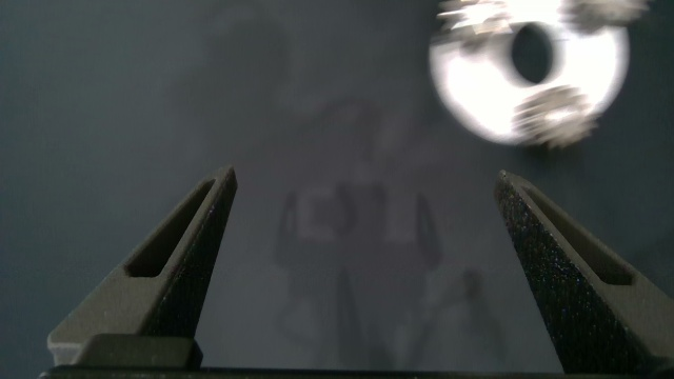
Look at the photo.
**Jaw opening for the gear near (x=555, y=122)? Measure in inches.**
2.2

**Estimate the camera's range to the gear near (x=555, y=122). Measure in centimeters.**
26.3

